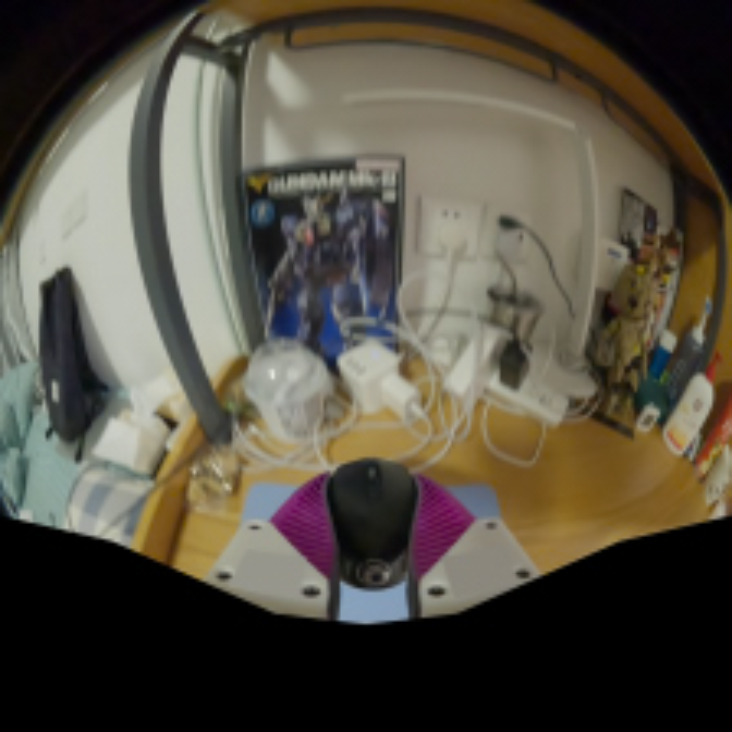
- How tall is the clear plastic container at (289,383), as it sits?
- 10.2 cm.
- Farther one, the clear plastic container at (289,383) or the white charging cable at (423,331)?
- The white charging cable.
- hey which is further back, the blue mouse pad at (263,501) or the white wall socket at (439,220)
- The white wall socket.
